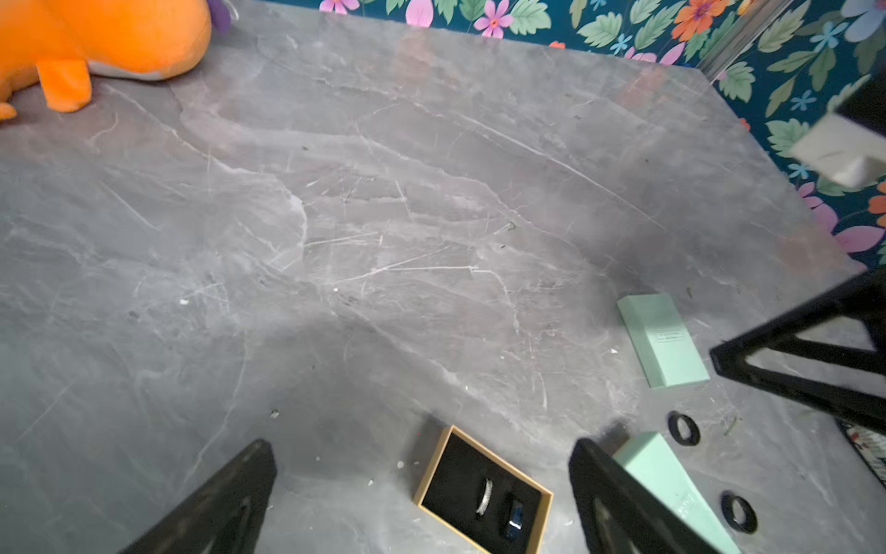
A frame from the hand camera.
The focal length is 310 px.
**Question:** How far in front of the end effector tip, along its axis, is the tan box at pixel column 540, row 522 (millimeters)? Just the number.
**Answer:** 49

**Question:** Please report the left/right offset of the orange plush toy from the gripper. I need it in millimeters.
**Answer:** 294 to the left

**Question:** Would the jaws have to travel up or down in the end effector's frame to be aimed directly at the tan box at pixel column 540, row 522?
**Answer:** down

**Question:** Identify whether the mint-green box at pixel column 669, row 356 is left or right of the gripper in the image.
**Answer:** right

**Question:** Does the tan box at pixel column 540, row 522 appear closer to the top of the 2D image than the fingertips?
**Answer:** No

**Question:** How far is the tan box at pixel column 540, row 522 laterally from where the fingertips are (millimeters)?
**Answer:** 71 to the right

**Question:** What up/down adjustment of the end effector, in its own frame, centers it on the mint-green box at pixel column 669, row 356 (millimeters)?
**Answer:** 96 down

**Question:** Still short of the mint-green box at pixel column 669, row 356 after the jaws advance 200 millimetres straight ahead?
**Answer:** No

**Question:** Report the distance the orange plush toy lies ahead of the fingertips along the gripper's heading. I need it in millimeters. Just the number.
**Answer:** 244

